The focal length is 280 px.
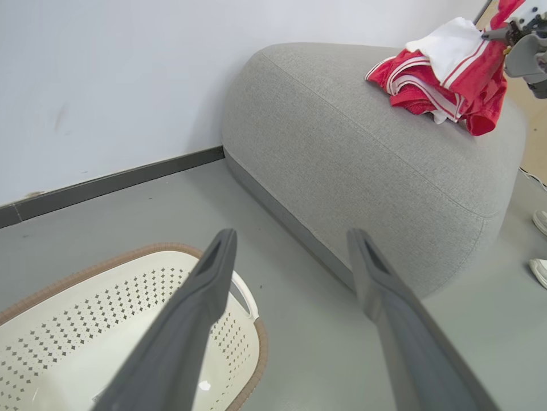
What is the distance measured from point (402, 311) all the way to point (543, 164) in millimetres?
1869

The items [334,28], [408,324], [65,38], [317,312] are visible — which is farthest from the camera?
[334,28]

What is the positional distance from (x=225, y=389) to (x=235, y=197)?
41.5cm

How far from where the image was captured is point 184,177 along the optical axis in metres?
0.687

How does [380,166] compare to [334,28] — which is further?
[334,28]

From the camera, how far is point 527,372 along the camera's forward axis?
0.583m

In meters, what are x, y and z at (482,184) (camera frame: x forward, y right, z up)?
(0.381, 0.308, 0.030)

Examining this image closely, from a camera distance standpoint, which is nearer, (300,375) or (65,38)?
(65,38)

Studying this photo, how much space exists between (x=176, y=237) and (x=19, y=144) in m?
0.283

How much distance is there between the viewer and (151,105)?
52.1cm

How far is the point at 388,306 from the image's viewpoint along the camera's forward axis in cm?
6.9

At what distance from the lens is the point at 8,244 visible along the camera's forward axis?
1.555 ft

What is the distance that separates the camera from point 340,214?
1.550ft

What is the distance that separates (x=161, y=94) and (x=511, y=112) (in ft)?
2.658

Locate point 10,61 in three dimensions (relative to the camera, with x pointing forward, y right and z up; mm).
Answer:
(341, -322, 176)

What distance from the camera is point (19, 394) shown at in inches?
13.13

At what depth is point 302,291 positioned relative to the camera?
574mm

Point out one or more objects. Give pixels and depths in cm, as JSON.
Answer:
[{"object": "clothing", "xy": [446, 79], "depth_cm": 37.0}, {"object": "seat", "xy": [360, 154], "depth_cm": 42.0}]
